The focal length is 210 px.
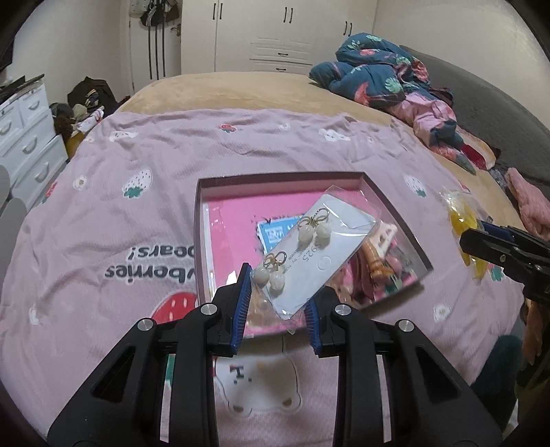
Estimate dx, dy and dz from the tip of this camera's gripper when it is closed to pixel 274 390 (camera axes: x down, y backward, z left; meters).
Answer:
(0.130, -0.025, 0.000)

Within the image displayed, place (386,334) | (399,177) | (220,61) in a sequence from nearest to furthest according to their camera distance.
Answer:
1. (386,334)
2. (399,177)
3. (220,61)

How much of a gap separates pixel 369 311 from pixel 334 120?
54.0cm

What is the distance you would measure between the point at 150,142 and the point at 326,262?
0.485 m

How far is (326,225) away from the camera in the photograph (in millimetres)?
103

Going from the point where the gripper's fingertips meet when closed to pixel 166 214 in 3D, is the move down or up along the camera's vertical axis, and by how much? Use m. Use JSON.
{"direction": "up", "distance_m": 0.042}

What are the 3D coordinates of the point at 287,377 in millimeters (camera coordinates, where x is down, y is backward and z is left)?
(156, -166, -13)

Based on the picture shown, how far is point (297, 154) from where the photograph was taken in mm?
425

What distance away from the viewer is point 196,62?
70.69 inches

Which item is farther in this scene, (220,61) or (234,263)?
(220,61)

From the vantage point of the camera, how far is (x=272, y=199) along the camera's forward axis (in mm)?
339

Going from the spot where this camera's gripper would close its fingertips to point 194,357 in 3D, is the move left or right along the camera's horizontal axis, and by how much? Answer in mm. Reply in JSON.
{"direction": "left", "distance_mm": 25}

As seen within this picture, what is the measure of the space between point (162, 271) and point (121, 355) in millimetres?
194

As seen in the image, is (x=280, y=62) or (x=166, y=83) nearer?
(x=166, y=83)

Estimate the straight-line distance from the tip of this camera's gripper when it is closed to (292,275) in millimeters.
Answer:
36

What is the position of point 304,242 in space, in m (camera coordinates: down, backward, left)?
(0.011, -0.101, -0.014)

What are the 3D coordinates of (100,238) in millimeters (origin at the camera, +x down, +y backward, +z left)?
(28, -229, 252)

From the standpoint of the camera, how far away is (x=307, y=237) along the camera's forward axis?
10.1 cm

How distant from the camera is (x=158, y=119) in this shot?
19.67 inches

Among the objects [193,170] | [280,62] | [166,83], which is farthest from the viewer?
[280,62]

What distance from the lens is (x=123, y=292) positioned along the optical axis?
195mm

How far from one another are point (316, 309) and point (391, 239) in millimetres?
249

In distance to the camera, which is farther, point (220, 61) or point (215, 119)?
point (220, 61)

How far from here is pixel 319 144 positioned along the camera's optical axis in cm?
47.4

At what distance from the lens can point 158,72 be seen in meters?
2.123

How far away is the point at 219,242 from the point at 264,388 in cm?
18.6

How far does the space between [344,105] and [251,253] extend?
3.097ft
